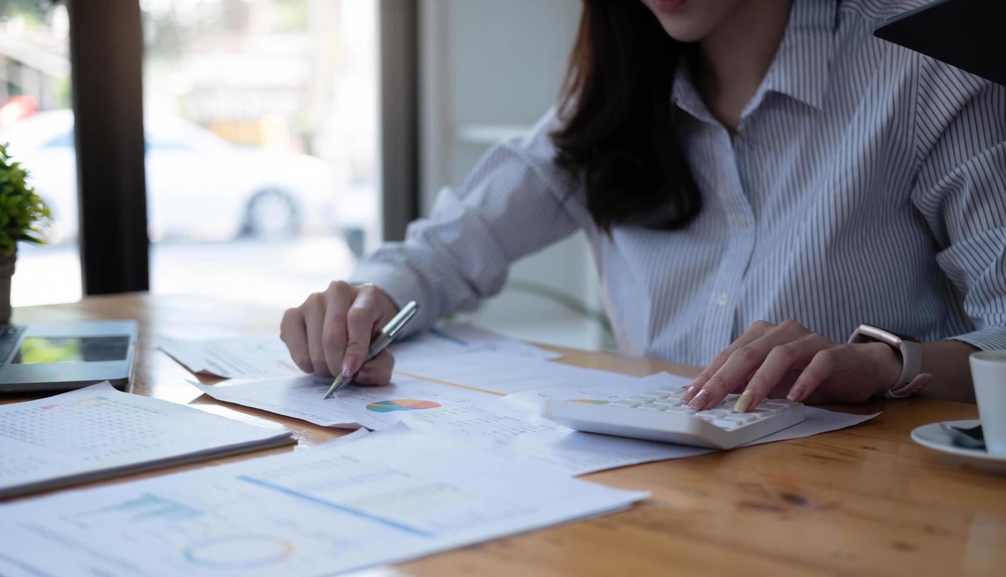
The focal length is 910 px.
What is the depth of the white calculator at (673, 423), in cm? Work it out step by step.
Opposite edges: (546, 402), (788, 428)
Real size ≈ 18.7 cm
Size in the image = √((788 - 546)² + (428 - 402)²) = 243 px
Distance from the camera = focal length · real size / size in the image = 910 · 18.7 / 243 = 70.0 cm
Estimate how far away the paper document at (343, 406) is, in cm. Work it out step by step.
Opposite edges: (201, 390), (497, 396)
Real size ≈ 27.9 cm
Size in the image = √((497 - 201)² + (396 - 390)²) = 296 px
Distance from the camera = focal length · real size / size in the image = 910 · 27.9 / 296 = 85.8 cm
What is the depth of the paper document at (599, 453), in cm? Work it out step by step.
Opposite edges: (404, 417), (874, 415)
Real size ≈ 37.6 cm
Size in the image = √((874 - 404)² + (417 - 415)²) = 470 px
Distance from the camera = focal length · real size / size in the image = 910 · 37.6 / 470 = 72.8 cm
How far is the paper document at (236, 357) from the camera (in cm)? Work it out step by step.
Opposite edges: (167, 355), (287, 350)
Real size ≈ 14.2 cm
Size in the image = √((287 - 167)² + (355 - 350)²) = 120 px
Distance from the camera = focal length · real size / size in the image = 910 · 14.2 / 120 = 107.7 cm
